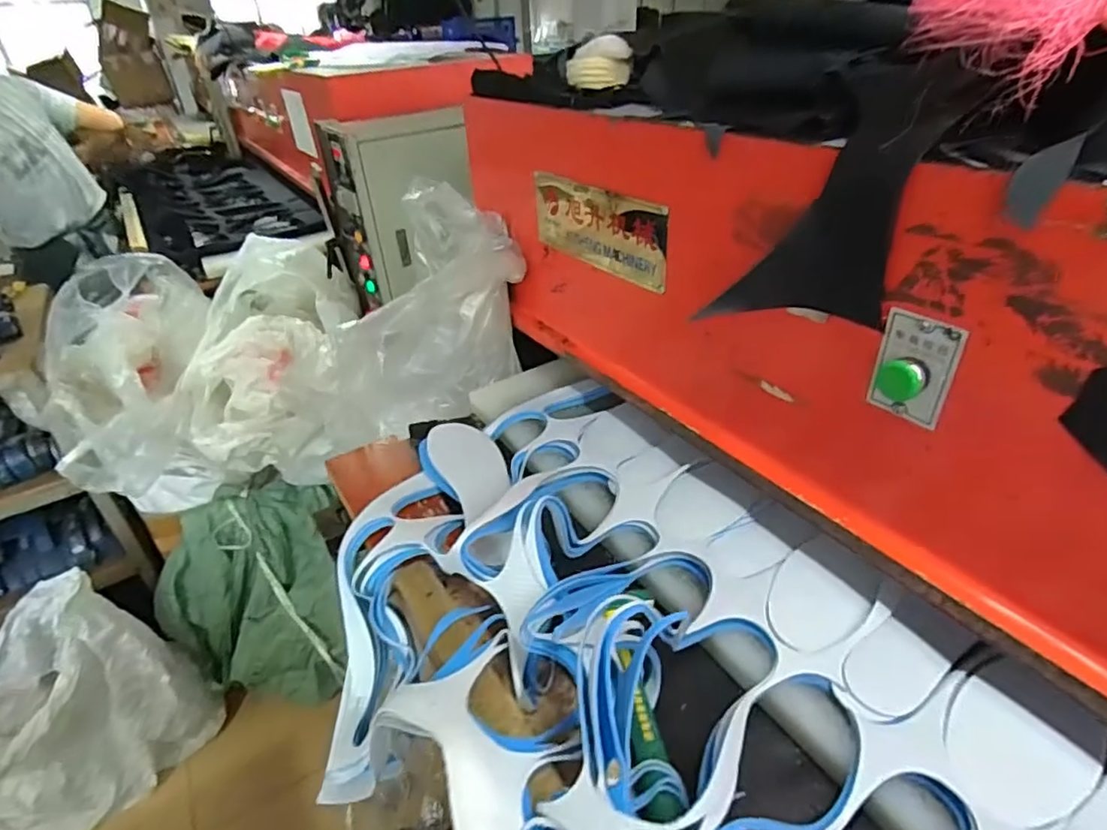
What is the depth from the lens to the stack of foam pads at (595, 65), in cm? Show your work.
Edges: (566, 62), (632, 62)
Actual size across the line of sight ≈ 8.6 cm
Size in the image = 632 - 566 = 66 px
Focal length ≈ 600 px
Distance = focal length × actual size / size in the image = 600 × 8.6 / 66 = 78.2 cm
